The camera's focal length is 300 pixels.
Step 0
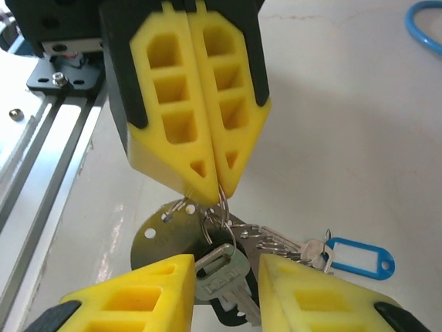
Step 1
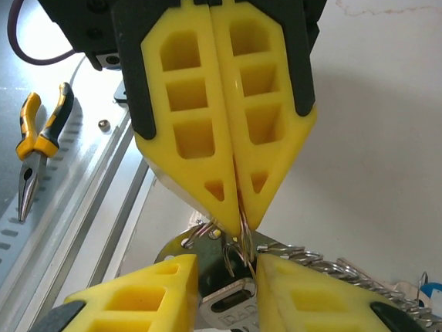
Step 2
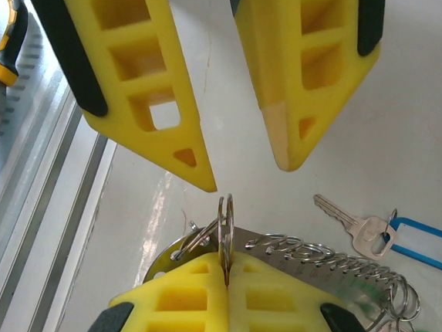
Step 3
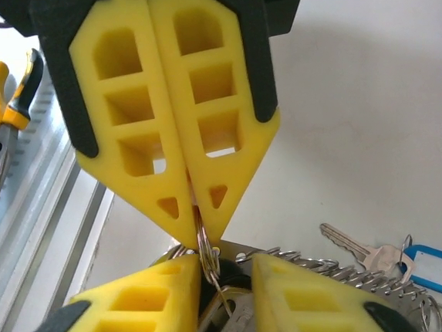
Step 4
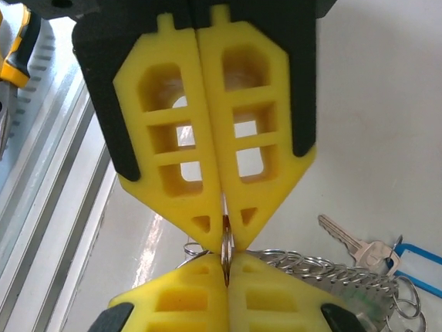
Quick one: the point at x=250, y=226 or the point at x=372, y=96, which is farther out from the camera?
the point at x=372, y=96
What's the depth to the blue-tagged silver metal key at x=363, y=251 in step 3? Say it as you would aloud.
eighteen centimetres
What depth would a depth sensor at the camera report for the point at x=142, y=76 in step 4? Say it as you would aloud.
seven centimetres
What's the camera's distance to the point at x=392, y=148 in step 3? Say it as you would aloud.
twenty centimetres
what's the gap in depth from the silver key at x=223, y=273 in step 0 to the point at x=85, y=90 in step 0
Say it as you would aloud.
seventeen centimetres
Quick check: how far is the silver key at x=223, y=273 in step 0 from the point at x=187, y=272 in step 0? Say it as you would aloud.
four centimetres
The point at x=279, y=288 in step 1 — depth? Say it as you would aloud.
seven centimetres
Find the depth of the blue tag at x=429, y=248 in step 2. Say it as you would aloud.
eighteen centimetres
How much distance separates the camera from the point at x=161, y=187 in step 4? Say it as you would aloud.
eight centimetres
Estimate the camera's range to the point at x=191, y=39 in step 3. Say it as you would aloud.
eight centimetres
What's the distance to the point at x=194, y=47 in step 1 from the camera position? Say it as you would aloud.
eight centimetres
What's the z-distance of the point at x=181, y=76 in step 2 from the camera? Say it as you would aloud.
seven centimetres
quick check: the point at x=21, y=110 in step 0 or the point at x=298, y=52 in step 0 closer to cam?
the point at x=21, y=110 in step 0
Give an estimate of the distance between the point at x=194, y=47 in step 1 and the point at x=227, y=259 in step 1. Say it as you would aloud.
six centimetres
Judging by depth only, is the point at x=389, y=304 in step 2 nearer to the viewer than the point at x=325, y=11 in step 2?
no
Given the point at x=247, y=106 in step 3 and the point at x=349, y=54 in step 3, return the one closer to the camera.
the point at x=247, y=106 in step 3
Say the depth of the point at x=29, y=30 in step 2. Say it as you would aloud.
twenty-eight centimetres
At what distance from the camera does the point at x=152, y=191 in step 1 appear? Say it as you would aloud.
twenty-five centimetres
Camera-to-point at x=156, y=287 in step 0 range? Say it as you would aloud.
seven centimetres
